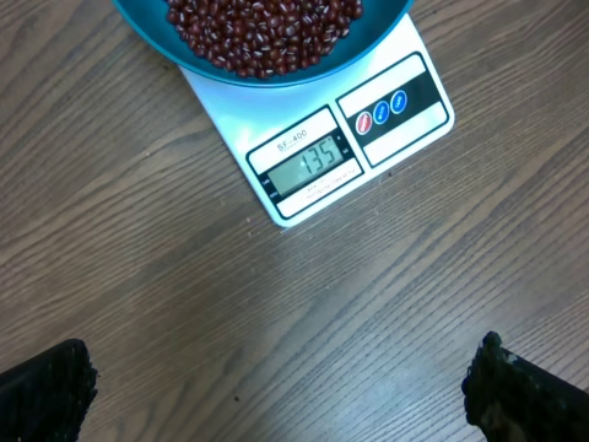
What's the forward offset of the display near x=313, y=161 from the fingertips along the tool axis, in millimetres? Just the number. 204
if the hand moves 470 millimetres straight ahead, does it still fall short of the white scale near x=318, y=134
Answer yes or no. no
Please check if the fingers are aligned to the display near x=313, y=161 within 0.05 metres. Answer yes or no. yes
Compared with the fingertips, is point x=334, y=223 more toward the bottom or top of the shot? top
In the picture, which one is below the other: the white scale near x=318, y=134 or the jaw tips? the jaw tips
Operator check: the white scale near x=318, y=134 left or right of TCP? right
